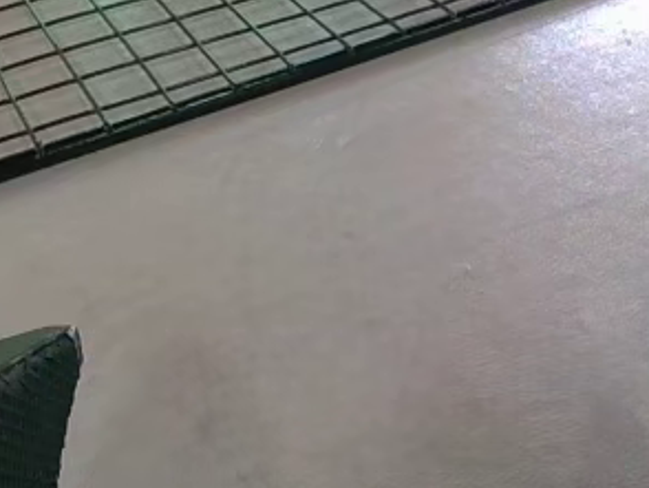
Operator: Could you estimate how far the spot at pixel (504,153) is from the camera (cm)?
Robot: 17.4
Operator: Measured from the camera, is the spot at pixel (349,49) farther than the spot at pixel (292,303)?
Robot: yep
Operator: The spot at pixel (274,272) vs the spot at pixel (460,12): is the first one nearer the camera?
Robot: yep
